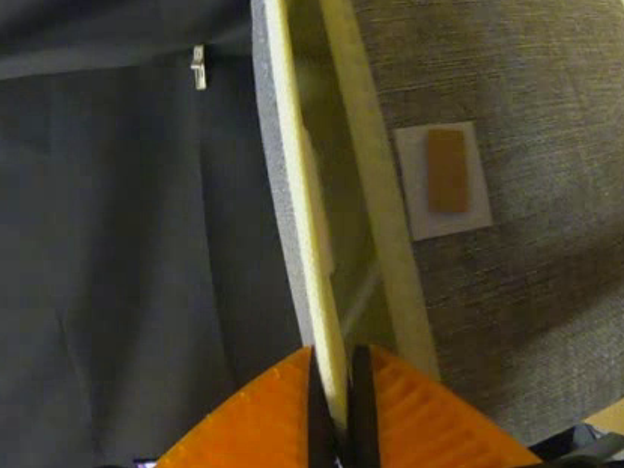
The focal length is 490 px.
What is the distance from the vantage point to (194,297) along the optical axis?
105.5 centimetres

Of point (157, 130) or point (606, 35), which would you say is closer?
point (606, 35)

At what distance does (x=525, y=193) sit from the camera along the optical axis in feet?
0.544

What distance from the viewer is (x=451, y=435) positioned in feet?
0.314

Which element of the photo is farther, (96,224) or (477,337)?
(96,224)

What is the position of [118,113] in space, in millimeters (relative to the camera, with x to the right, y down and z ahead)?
(-456, -302, 1053)

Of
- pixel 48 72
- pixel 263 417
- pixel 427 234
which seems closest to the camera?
pixel 263 417

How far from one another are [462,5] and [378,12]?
0.117 feet

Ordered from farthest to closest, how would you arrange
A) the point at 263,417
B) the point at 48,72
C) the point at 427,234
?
the point at 48,72 → the point at 427,234 → the point at 263,417

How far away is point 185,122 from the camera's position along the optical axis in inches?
42.16

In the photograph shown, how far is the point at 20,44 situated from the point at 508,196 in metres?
1.189

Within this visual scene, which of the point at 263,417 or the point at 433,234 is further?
the point at 433,234

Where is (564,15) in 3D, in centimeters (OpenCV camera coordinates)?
(10.8, -10.2, 16.9)

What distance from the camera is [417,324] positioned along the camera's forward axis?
15.9cm

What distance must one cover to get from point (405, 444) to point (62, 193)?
3.647 ft

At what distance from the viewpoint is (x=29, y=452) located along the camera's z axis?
0.970 metres

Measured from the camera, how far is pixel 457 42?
0.158m

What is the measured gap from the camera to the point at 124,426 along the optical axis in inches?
40.03

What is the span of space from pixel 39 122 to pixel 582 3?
116.7 cm

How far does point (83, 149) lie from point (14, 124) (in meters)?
0.211

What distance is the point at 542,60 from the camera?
0.166m

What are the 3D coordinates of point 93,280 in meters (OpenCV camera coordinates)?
(-0.482, 0.136, 1.026)

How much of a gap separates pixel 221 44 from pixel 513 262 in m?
1.107
